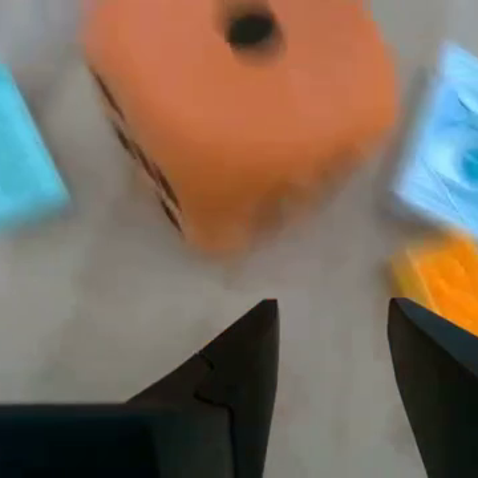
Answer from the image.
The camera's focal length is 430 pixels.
the yellow block observed depth (m)	0.178
end effector lateral offset to the yellow block (m)	right by 0.053
